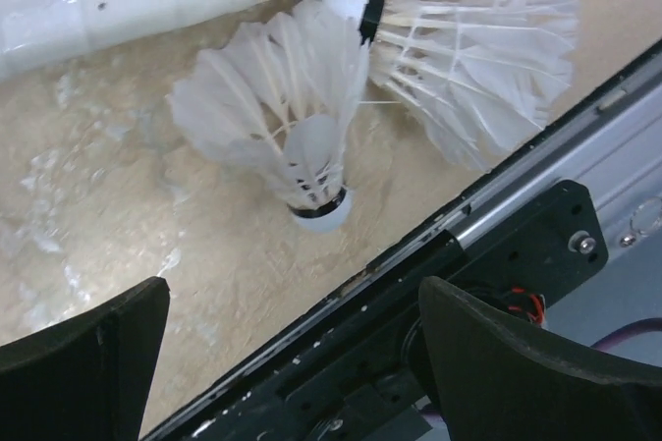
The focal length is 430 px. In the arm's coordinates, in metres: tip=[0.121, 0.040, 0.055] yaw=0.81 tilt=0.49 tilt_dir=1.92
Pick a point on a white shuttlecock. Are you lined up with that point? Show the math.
White shuttlecock: pixel (301, 81)
Where the gripper would land: (268, 224)
Offset right in the image ≈ 0.013 m
Offset up in the image ≈ 0.063 m
Image right, in the arm's axes = (cos(yaw), sin(yaw)) = (cos(0.81), sin(0.81)) = (0.689, 0.724)
Image up, in the arm's axes = (-sin(yaw), cos(yaw)) = (-0.724, 0.689)
Move = offset right · image right + offset up · image up = 0.013 · (0.689, 0.724) + 0.063 · (-0.724, 0.689) = (-0.037, 0.053) m
New position = tip + move = (0.121, 0.040) + (-0.037, 0.053) = (0.084, 0.093) m
Length of the move = √((-0.037)² + 0.053²) = 0.065 m
Lined up (within 0.02 m)? 0.065 ≥ 0.02, so no
